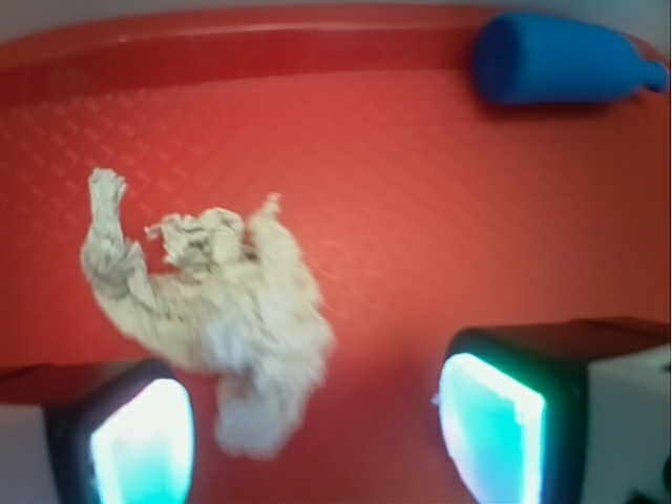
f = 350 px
Query: Please tell me the depth of the red tray near 444,212 as seen from the camera.
A: 19.0 cm
B: 12.2 cm
C: 29.6 cm
D: 46.2 cm
Result: B
Query: narrower than 1.8 cm, the blue bottle near 532,58?
A: Yes
B: No
Result: B
Query: i need the depth for the blue bottle near 532,58
A: 11.1 cm
B: 17.5 cm
Result: A
